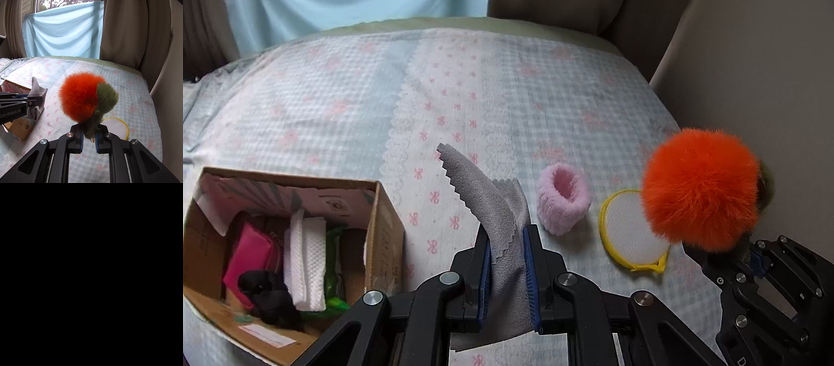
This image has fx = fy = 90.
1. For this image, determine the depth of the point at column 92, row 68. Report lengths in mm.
568 mm
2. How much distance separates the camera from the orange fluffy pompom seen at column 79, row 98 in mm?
85 mm
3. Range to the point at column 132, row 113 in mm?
315 mm
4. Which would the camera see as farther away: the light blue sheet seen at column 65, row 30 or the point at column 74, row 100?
the light blue sheet seen at column 65, row 30
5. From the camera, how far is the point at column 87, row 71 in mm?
541 mm
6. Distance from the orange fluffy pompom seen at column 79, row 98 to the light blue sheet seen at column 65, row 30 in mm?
1046 mm
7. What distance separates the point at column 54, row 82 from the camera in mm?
446 mm
